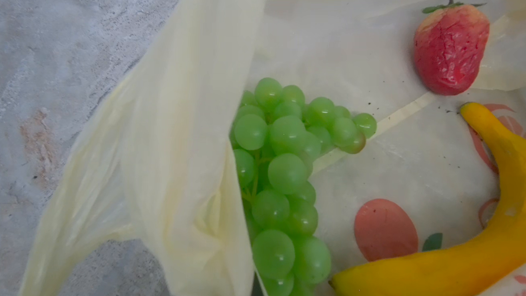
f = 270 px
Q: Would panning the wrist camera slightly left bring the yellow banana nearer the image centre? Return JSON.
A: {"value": "no"}
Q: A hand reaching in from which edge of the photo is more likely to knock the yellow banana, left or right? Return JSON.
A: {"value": "right"}
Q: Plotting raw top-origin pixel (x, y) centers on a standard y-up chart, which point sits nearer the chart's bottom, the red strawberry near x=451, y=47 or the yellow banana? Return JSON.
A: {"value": "the red strawberry"}
